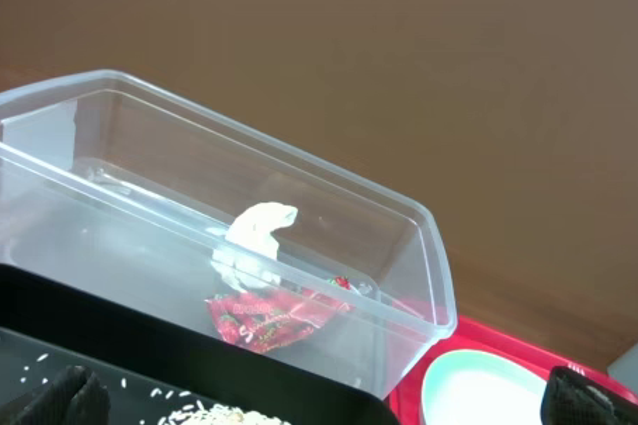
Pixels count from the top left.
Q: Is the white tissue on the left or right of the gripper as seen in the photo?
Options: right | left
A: left
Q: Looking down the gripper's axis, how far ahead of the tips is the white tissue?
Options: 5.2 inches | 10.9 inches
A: 10.9 inches
